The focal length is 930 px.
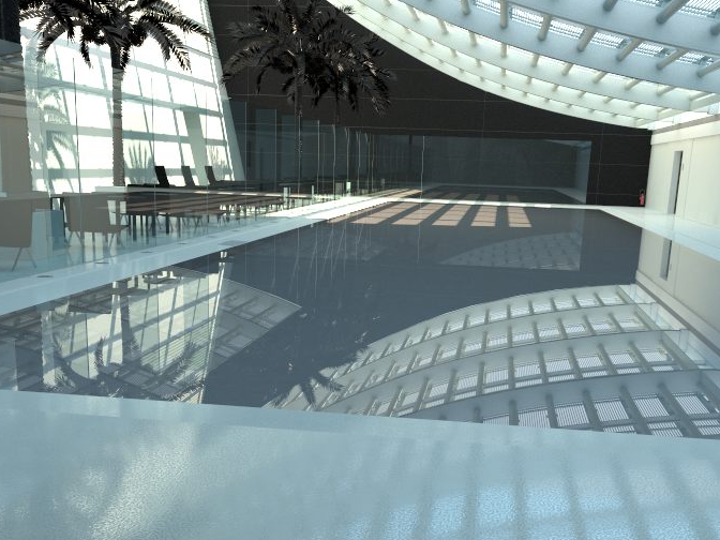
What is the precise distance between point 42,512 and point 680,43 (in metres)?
16.1

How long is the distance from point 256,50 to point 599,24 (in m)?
15.3

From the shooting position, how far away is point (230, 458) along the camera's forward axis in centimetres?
466

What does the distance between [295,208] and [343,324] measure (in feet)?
58.1

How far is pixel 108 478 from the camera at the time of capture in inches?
169

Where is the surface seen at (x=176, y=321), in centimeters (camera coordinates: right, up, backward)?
(-174, -49, -890)

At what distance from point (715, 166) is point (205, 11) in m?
23.8

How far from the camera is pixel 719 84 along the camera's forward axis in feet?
76.0

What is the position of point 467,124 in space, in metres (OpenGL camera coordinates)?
(4.72, 6.24, -42.60)

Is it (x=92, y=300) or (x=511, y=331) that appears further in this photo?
(x=92, y=300)

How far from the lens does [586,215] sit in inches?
1301

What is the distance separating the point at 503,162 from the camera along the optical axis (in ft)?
135

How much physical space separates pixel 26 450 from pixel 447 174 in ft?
124

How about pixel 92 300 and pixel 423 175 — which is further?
pixel 423 175

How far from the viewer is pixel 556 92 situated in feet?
116

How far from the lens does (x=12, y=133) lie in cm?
1119

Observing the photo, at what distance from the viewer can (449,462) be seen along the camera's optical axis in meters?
4.71

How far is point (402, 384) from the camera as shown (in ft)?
21.7

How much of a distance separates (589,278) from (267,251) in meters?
5.51

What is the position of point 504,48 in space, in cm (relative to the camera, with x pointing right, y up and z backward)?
(407, 613, -2776)

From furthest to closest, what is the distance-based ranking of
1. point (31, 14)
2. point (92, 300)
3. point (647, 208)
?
point (647, 208), point (31, 14), point (92, 300)

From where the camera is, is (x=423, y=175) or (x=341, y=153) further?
(x=423, y=175)

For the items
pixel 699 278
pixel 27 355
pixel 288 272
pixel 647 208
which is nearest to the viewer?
pixel 27 355
